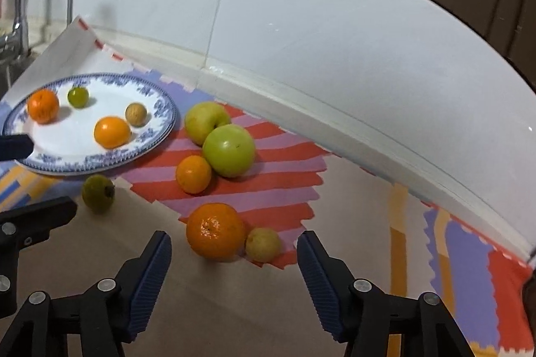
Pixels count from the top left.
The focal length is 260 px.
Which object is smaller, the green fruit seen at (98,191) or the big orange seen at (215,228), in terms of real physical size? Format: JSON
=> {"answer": "green fruit"}
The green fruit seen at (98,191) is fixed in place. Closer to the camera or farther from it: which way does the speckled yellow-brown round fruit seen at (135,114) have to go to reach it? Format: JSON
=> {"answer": "closer"}
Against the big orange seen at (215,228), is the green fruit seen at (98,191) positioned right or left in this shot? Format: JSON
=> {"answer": "left"}
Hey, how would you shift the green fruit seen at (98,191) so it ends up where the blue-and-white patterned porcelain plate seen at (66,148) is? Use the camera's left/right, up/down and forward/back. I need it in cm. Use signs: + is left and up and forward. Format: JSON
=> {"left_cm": 7.0, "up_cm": 3.7, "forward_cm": 4.8}
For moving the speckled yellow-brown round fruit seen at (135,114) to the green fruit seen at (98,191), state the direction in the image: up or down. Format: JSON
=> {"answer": "down"}
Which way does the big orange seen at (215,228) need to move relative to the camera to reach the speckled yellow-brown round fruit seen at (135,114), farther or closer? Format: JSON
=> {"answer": "farther"}
